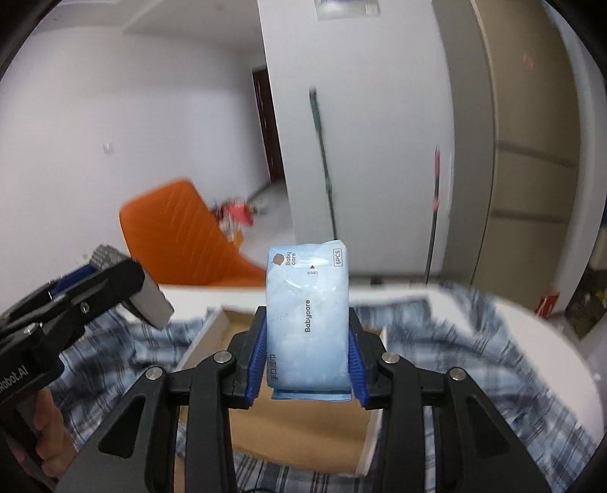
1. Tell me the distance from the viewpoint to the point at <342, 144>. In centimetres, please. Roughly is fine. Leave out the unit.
112
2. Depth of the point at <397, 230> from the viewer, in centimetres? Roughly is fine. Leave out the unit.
129
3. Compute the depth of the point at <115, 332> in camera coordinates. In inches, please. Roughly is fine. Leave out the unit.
10
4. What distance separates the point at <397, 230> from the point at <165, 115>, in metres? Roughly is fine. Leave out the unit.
2.25
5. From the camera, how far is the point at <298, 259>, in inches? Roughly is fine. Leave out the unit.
5
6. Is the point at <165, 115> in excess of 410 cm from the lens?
no
